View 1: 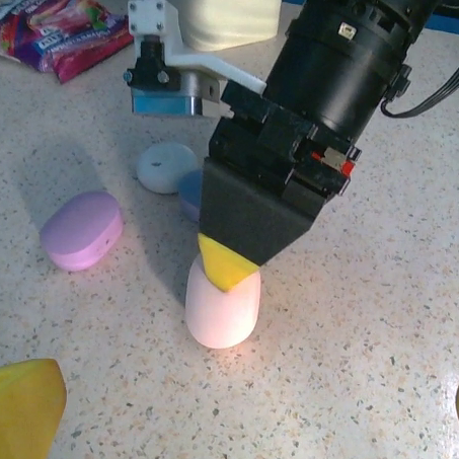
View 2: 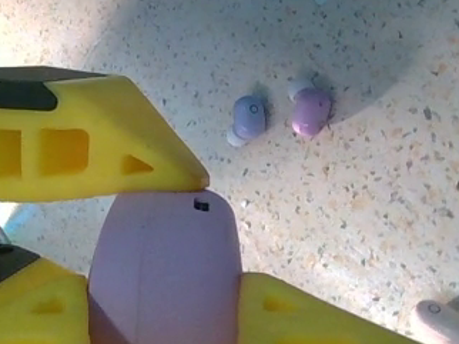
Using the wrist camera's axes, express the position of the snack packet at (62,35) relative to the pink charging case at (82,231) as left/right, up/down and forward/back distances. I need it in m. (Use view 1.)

0.086 m to the left / 0.206 m up / 0.146 m forward

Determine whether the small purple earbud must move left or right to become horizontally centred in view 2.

left

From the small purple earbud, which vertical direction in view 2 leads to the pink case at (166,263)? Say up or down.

down

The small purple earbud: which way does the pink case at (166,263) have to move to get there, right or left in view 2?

right

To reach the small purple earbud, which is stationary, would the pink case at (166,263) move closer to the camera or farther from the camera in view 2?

farther

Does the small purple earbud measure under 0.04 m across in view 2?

yes

